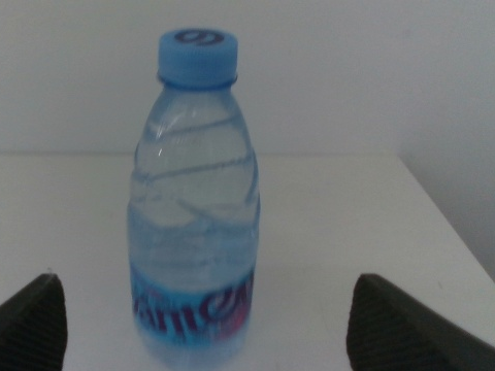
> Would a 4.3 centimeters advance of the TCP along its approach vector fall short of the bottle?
yes
